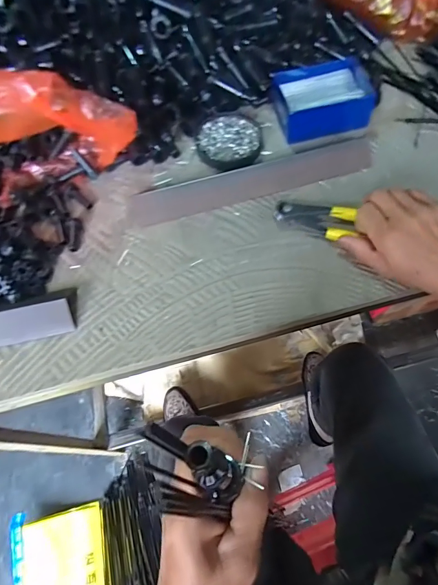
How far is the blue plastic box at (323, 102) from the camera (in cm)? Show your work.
Edges: (275, 113), (375, 89)
Real size ≈ 12.9 cm
Apparent size = sqrt((375 - 275)^2 + (113 - 89)^2) = 103 px
Focal length ≈ 370 px
Depth = focal length * real size / apparent size = 370 * 12.9 / 103 = 46.3 cm
